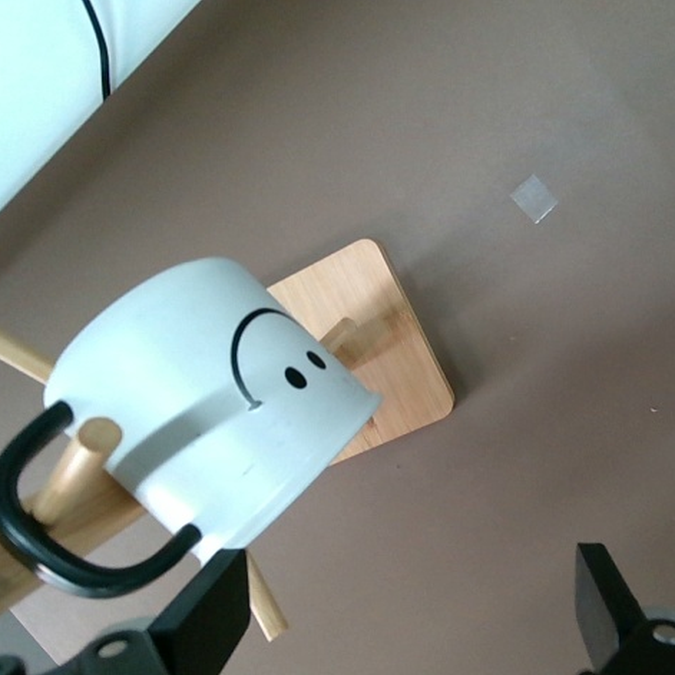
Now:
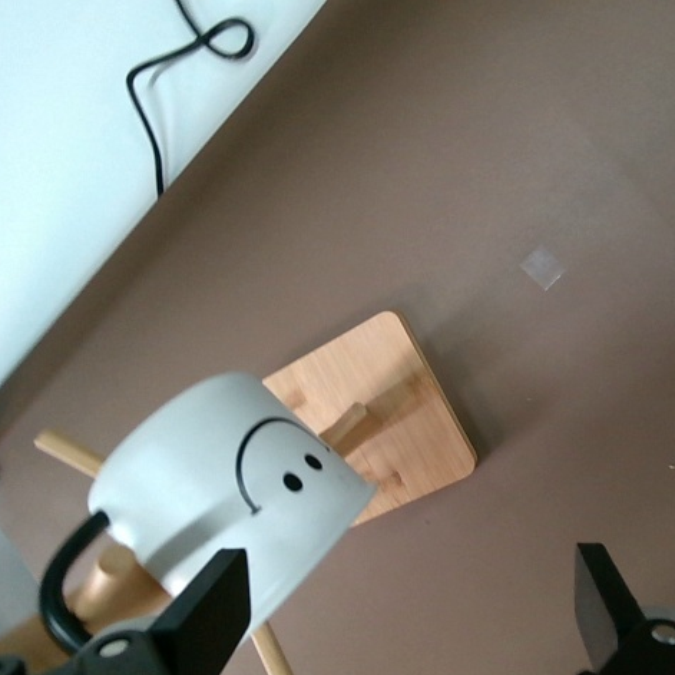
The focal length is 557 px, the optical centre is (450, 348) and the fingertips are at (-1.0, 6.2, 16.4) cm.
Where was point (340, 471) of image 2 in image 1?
[344, 374]
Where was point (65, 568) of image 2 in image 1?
[19, 465]
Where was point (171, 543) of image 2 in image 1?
[149, 444]
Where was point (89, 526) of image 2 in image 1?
[47, 420]
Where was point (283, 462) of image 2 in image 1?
[283, 355]
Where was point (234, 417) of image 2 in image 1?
[225, 302]
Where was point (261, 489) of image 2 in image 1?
[260, 382]
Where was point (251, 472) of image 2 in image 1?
[248, 362]
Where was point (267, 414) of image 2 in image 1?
[262, 305]
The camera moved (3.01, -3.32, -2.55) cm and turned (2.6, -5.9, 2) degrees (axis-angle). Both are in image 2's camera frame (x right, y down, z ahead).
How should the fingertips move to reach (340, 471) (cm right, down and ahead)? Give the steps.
Same point in image 1: (344, 374)
Lens distortion: small
Corrected for the turn = (344, 374) rotated by (-2.6, 5.9, -2) degrees = (404, 402)
Parallax in y = 402 - 471 = -69 px
Pixels from centre = 402 - 348 = 54 px
Depth = (focal length * move down - pixels from centre * move ahead) / parallax = (557 * (-3.32) - 54 * (-2.55)) / (-69) = (-1849.24 - (-137.7)) / (-69) = -1711.54 / (-69) = 24.8 cm
Right of the camera = (x - centre x) * depth / focal length = (340 - 450) * 24.8 / 557 = -4.9 cm
Down from the camera = (y - centre y) * depth / focal length = (471 - 348) * 24.8 / 557 = 5.5 cm
From the fingertips = (right, down, depth) - fingertips = (-4.9, 5.5, 24.8) - (-1.0, 6.2, 16.4) = (-3.9, -0.7, 8.4) cm
Between the fingers? no
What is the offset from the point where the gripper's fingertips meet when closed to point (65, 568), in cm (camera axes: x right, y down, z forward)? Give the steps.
Same point in image 1: (19, 465)
Lens distortion: small
Corrected for the turn = (19, 465) rotated by (-2.6, 5.9, -2) degrees = (105, 496)
Parallax in y = 496 - 568 = -72 px
Pixels from centre = 496 - 348 = 148 px
Depth = (focal length * move down - pixels from centre * move ahead) / parallax = (557 * (-3.32) - 148 * (-2.55)) / (-72) = (-1849.24 - (-377.4)) / (-72) = -1471.84 / (-72) = 20.4 cm
Right of the camera: about -14.3 cm
Down from the camera: about 8.1 cm
From the fingertips = (right, down, depth) - fingertips = (-14.3, 8.1, 20.4) - (-1.0, 6.2, 16.4) = (-13.3, 1.9, 4.0) cm
Between the fingers? no
